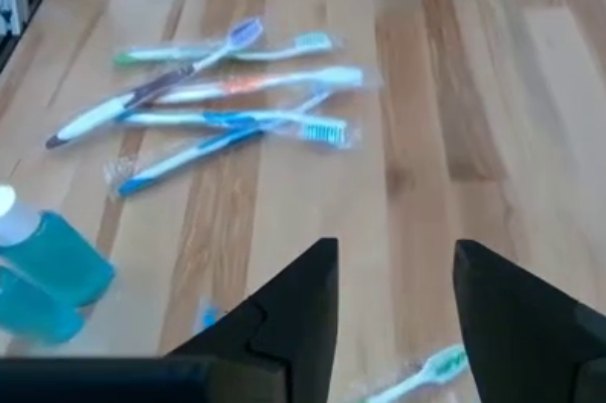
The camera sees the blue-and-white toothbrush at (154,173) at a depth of 13.3 inches.
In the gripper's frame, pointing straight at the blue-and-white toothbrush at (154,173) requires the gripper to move down.
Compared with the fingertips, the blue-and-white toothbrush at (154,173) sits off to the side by 5.7 inches to the left.
